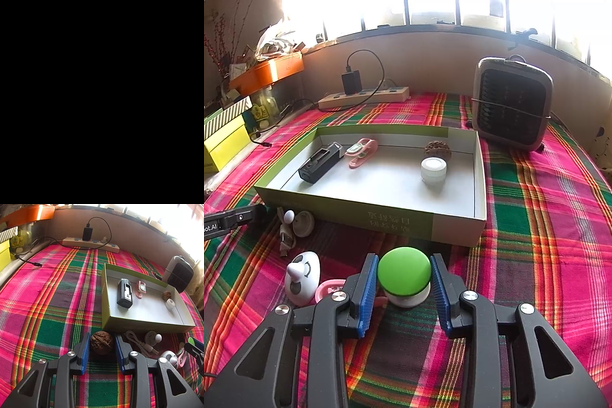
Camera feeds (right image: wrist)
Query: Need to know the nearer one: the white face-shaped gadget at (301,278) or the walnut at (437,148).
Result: The white face-shaped gadget, it seems.
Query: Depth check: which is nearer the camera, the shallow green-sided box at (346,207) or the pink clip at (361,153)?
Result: The shallow green-sided box is nearer.
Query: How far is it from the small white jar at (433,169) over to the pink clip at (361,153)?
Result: My estimate is 101mm.
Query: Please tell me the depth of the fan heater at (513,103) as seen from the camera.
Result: The fan heater at (513,103) sits about 208mm away.
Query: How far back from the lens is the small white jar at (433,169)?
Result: About 191mm.
